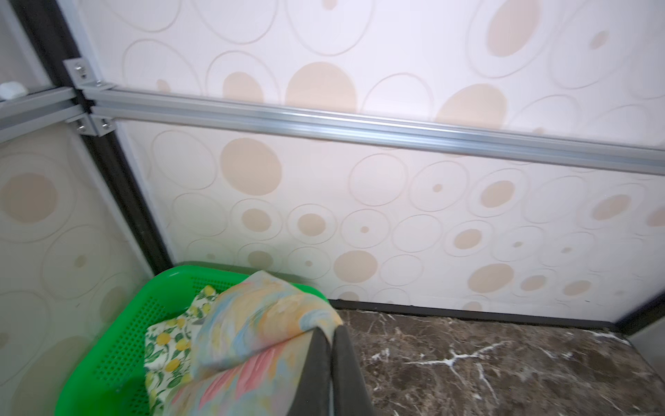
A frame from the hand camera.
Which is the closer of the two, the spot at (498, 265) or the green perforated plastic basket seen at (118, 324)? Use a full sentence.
The nearer to the camera, of the spot at (498, 265) and the green perforated plastic basket seen at (118, 324), is the green perforated plastic basket seen at (118, 324).
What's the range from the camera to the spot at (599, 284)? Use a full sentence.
In camera coordinates, the spot at (599, 284) has a depth of 56.7 cm.
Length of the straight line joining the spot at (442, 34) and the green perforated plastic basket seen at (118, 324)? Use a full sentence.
The segment joining the spot at (442, 34) and the green perforated plastic basket seen at (118, 324) has a length of 63.9 cm.
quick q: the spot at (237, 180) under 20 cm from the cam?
No.
